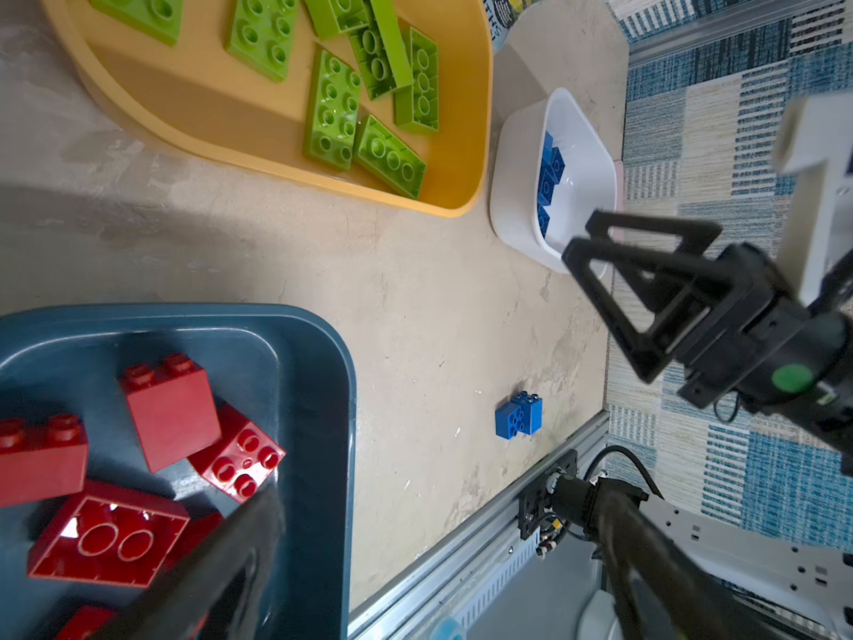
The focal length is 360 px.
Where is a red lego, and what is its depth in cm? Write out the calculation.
Location: (170, 401)
Edge pixels: (159, 367), (188, 455)
Size in pixels = sqrt((188 - 159)^2 + (455 - 367)^2) = 93 px
True size ≈ 4.3 cm
Distance from the camera = focal length * true size / size in pixels = 360 * 4.3 / 93 = 16.6 cm
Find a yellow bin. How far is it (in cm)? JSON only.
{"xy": [185, 96], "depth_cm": 18.5}
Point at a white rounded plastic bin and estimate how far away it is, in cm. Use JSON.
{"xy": [586, 190], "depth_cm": 54.0}
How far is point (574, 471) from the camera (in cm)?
63.7
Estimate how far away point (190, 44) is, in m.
0.185
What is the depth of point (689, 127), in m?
0.703
